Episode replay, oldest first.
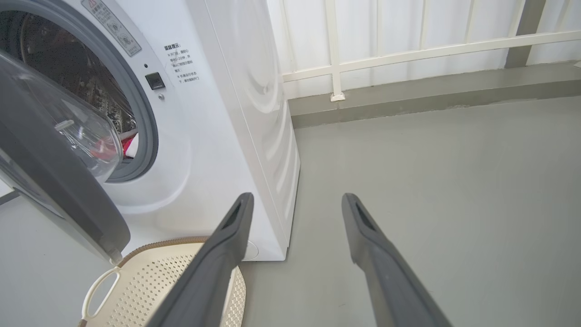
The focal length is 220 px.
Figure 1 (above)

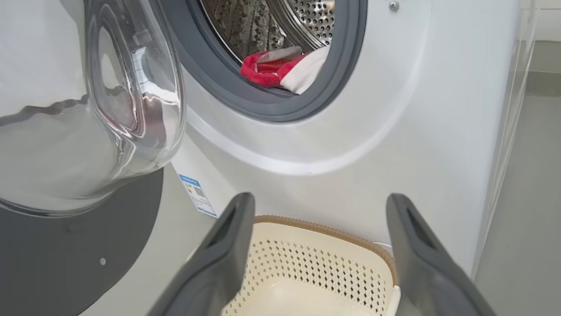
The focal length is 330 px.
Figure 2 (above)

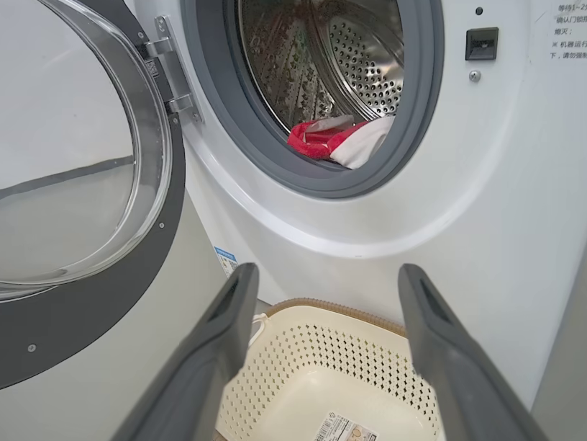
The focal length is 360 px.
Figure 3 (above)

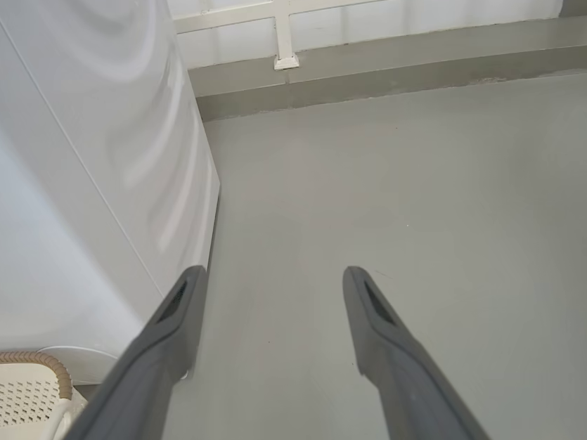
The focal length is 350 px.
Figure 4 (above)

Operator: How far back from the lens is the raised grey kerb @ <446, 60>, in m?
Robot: Somewhere near 0.884 m.
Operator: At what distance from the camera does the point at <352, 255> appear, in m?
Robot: About 0.557 m.
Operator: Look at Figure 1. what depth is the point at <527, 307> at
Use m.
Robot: 0.366 m from the camera.
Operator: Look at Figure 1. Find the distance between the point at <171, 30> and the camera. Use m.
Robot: 0.253 m or so.
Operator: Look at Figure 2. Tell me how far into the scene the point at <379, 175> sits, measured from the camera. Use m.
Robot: Its depth is about 0.381 m.
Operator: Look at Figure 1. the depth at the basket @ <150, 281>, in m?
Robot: About 0.515 m from the camera.
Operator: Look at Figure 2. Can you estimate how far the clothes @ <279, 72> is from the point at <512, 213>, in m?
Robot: roughly 0.497 m
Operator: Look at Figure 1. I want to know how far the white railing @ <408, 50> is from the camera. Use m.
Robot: About 0.994 m from the camera.
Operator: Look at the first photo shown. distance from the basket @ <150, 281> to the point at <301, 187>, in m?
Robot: Close to 0.482 m.
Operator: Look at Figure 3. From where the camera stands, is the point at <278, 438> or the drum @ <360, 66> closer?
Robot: I'd say the point at <278, 438>.
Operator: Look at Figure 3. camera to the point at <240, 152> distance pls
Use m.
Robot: The depth is 0.509 m.
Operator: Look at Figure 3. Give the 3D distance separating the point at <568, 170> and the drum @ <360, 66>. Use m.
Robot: I get 0.473 m.
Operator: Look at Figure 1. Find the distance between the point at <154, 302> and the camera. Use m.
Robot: Somewhere near 0.508 m.
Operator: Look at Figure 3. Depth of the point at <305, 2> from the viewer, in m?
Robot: 0.594 m or so.
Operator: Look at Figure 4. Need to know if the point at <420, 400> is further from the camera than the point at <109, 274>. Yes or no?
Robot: No
